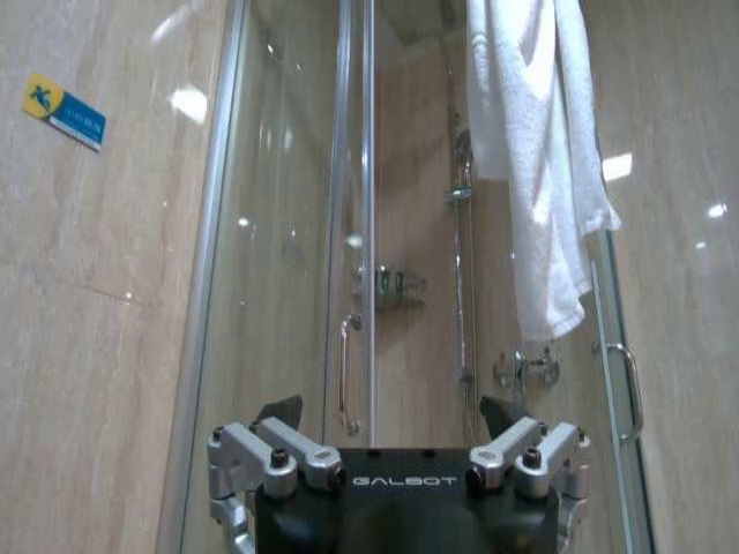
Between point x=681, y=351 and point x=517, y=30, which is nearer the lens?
Point x=517, y=30
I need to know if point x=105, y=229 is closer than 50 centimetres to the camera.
Nope
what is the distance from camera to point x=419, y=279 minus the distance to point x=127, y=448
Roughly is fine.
86 centimetres
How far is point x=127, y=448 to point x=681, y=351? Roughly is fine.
140 centimetres
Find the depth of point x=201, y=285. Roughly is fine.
88 centimetres
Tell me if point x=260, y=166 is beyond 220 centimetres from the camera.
Nope
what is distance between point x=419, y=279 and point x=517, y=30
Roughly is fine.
100 centimetres
